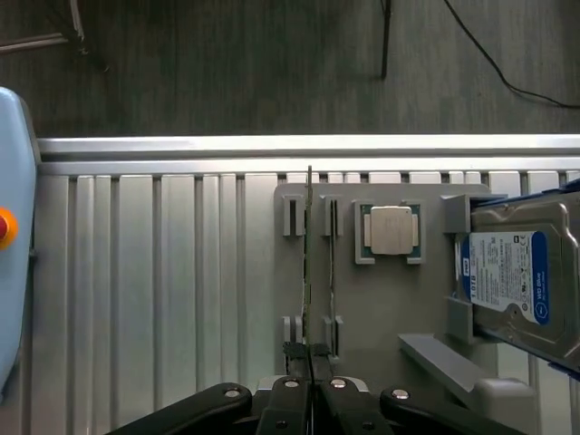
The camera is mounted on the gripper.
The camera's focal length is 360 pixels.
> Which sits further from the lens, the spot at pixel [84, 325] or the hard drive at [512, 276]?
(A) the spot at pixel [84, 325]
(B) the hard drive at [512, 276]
A
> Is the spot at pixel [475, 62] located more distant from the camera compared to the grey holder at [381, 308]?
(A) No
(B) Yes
B
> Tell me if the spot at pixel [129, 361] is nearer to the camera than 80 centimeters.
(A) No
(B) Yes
B
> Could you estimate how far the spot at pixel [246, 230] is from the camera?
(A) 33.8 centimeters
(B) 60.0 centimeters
A
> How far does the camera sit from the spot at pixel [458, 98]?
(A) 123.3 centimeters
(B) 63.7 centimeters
A
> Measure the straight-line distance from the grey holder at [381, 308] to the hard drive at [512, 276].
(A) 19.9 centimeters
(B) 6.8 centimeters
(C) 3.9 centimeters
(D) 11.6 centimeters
D
